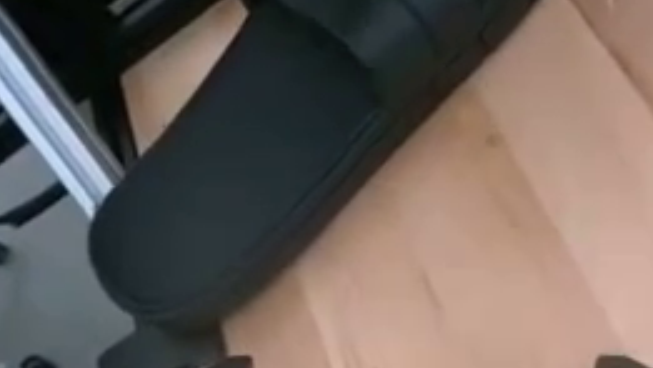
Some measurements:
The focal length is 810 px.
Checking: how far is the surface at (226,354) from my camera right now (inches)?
About 12.6 in.
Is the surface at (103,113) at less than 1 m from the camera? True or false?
True.
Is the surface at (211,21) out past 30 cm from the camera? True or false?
True.
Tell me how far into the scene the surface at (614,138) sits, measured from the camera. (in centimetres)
About 27.3 cm.
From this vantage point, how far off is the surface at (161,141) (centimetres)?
About 34.2 cm.
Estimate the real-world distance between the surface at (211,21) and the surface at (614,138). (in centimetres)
About 21.7 cm.
